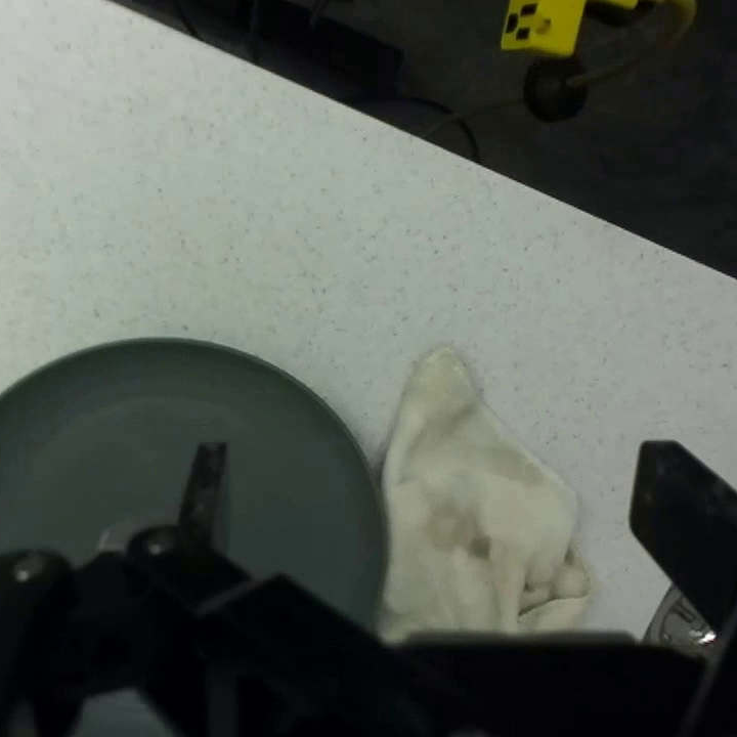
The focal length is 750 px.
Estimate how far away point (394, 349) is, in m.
0.439
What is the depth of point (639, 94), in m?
1.303
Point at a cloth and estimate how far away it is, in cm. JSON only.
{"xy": [486, 564], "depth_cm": 43.3}
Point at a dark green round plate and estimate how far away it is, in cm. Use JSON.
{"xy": [72, 457], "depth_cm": 42.8}
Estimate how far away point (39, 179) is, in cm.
40.2
